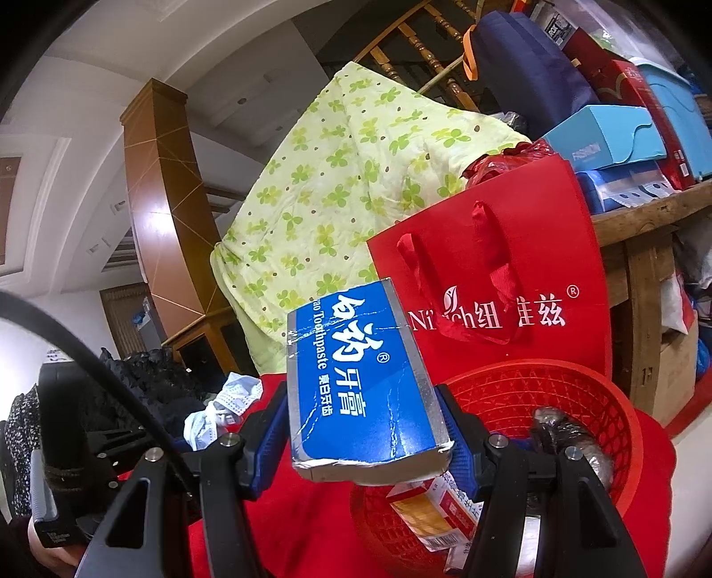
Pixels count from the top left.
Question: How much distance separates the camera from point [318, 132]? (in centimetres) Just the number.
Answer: 111.2

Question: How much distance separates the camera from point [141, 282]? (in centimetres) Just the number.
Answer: 386.3

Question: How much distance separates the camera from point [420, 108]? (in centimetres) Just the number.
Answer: 73.0

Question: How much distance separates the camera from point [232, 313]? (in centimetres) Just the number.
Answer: 133.6

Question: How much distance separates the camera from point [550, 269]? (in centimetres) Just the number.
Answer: 22.9

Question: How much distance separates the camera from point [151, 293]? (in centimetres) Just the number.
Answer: 123.3

